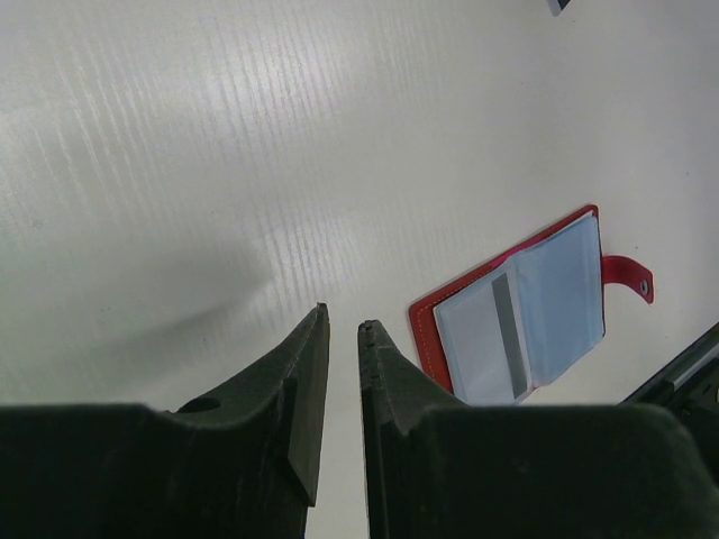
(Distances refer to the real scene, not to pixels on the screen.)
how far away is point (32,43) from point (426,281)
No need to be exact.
18cm
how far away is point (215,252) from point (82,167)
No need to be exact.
5cm
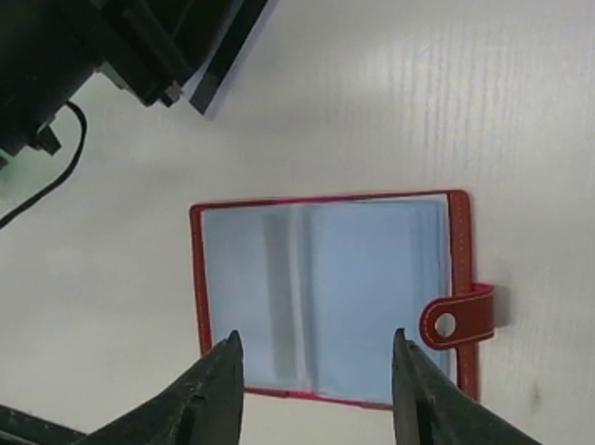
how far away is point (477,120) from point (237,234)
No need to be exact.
14cm
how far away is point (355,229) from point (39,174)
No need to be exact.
24cm
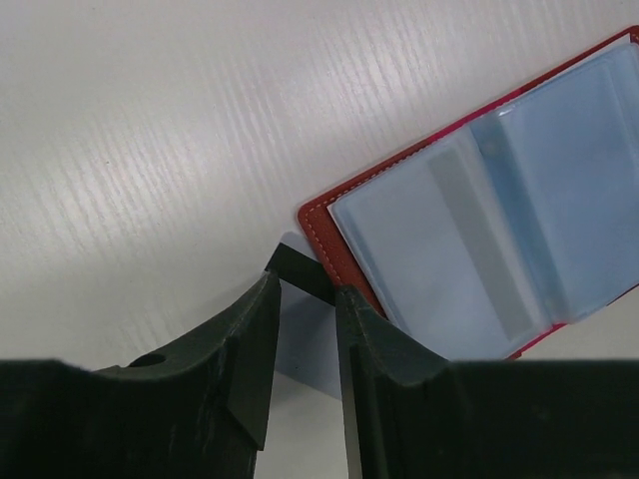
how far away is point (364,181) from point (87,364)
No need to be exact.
13cm
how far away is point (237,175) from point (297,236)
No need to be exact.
3cm
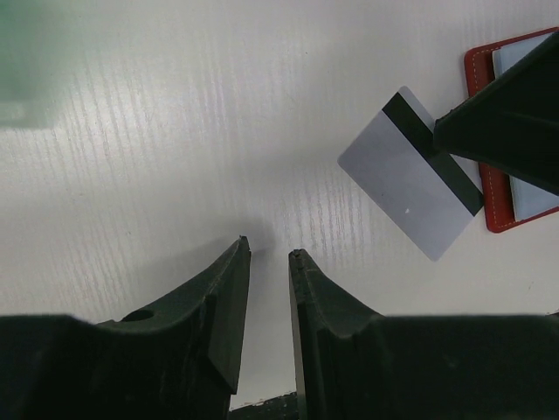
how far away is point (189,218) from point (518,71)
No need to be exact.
14cm
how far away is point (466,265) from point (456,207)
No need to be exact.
4cm
